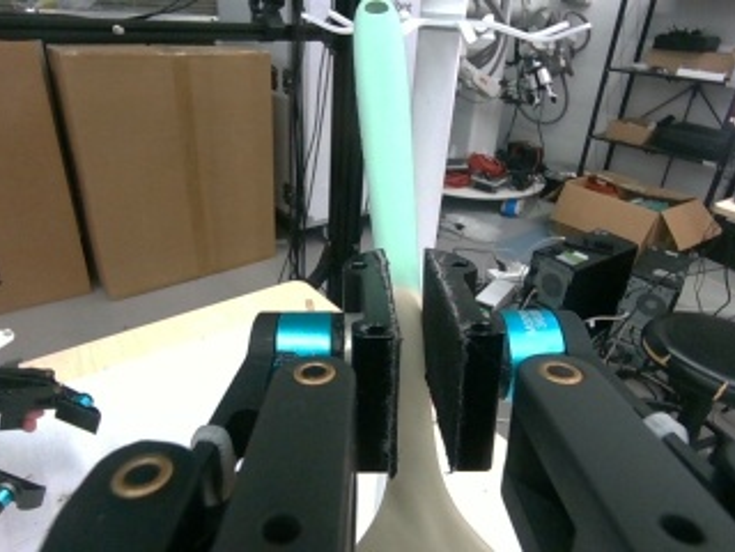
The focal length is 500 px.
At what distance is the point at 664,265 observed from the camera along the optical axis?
5.431 feet

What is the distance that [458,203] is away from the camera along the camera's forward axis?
3137mm

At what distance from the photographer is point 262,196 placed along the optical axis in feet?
7.140

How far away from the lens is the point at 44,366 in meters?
0.640

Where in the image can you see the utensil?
[384, 139]

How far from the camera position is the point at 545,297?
67.49 inches

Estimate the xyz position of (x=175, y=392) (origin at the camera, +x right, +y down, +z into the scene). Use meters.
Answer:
(-0.231, 0.140, 0.593)

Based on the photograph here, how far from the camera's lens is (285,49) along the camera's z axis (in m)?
2.191

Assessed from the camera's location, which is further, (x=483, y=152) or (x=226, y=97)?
(x=483, y=152)

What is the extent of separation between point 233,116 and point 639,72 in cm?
214.5

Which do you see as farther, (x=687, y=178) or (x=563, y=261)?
(x=687, y=178)

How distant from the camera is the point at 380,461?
0.262 ft

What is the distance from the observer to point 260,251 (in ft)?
7.490

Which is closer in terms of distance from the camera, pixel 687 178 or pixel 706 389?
pixel 706 389

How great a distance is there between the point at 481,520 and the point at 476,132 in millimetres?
2897

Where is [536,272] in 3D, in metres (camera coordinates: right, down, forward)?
(0.579, -0.012, 1.733)

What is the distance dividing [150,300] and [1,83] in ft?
2.892

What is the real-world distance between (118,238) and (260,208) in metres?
0.599
